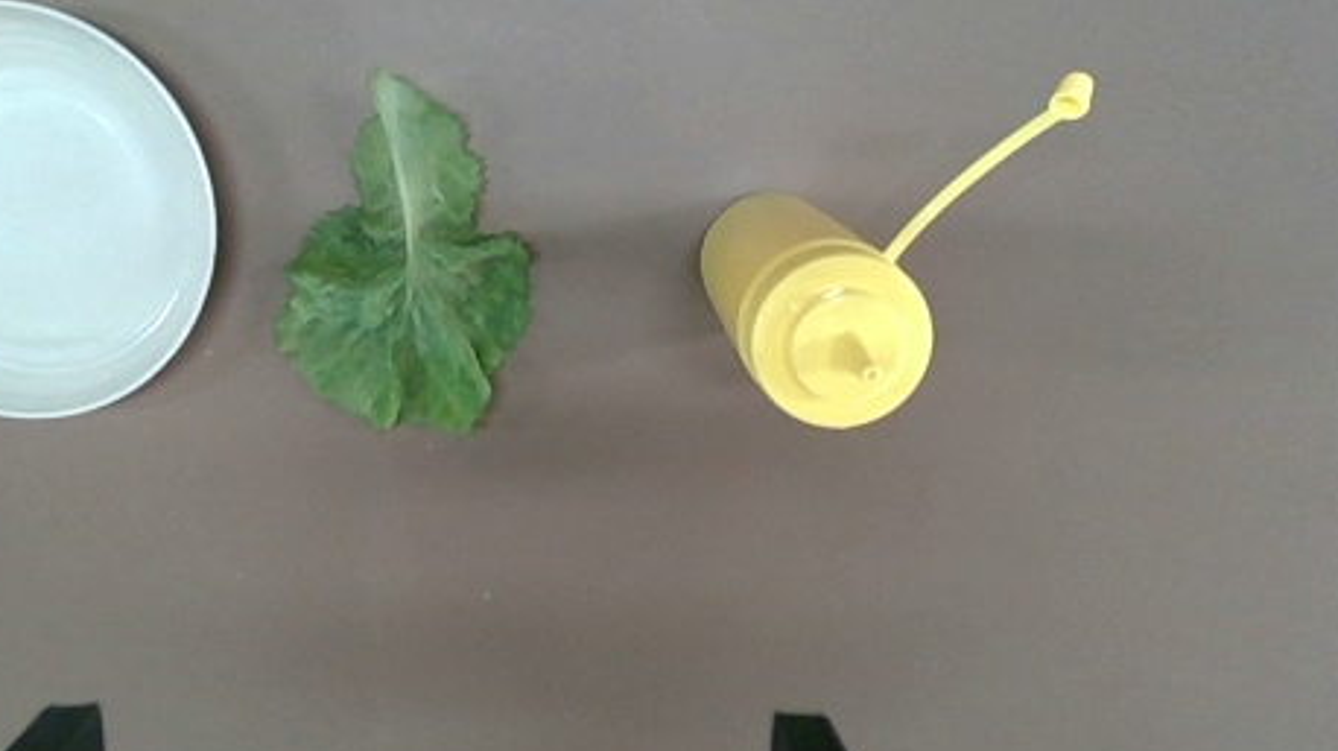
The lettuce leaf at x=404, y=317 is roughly 111 millimeters across.
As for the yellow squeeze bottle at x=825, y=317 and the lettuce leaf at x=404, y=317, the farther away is the lettuce leaf.
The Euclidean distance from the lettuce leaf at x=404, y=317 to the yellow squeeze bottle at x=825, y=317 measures 229 millimeters.
